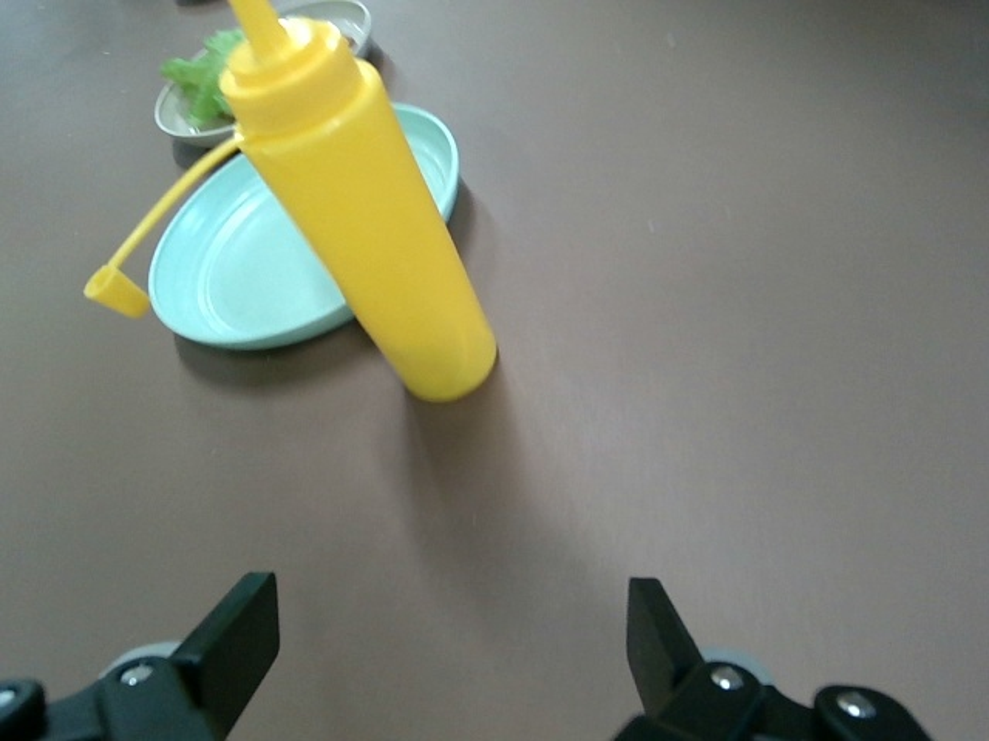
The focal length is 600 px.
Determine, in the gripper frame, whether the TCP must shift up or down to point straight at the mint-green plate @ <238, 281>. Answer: In the gripper's frame, pointing straight at the mint-green plate @ <238, 281> requires the gripper to move up.
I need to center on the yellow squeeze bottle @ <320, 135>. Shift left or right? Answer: With respect to the fingers, the yellow squeeze bottle @ <320, 135> is located on the left.
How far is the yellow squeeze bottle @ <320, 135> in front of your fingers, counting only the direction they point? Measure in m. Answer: In the gripper's forward direction, the gap from the tips to the yellow squeeze bottle @ <320, 135> measures 0.016 meters.
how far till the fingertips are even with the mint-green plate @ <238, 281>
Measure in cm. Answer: The remaining forward travel before the fingers are even with the mint-green plate @ <238, 281> is 20.9 centimeters.
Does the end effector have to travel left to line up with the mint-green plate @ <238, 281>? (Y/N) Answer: Y.
